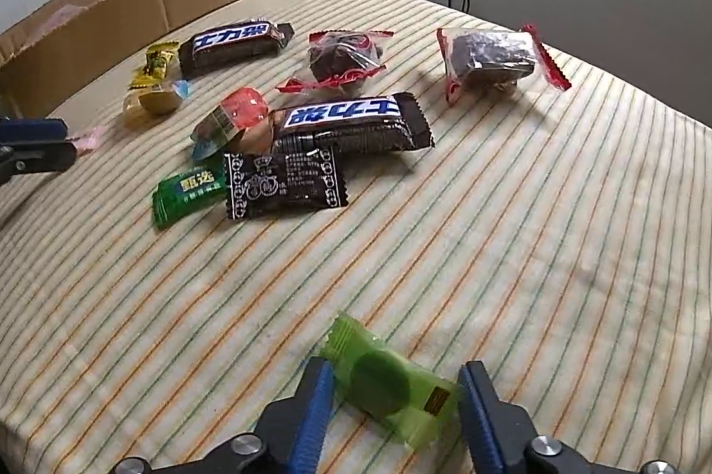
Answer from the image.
<question>Tell which is farther away: the green packet at (375, 379) or the cardboard box.</question>
<answer>Looks like the cardboard box.</answer>
<question>How far does the camera sit from the chocolate bar at (215, 48)? Roughly is fine.</question>
<answer>It's about 21 cm away.</answer>
<question>Whats the length of the green packet at (375, 379)
Roughly is fine.</question>
<answer>around 4 cm</answer>
<question>How far apart, point to point, are the chocolate bar at (215, 48) and the green packet at (375, 379)? Roughly is fine.</question>
<answer>Looks like 23 cm.</answer>
